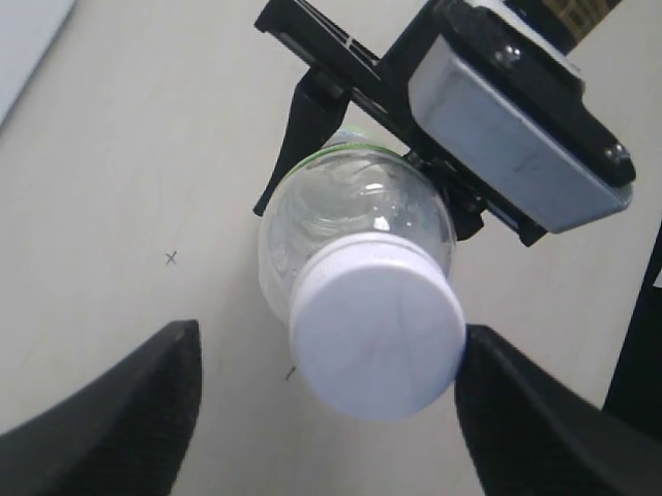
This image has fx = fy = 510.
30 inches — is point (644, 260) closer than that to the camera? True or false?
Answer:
True
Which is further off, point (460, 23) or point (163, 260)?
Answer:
point (163, 260)
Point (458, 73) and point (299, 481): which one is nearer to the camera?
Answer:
point (458, 73)
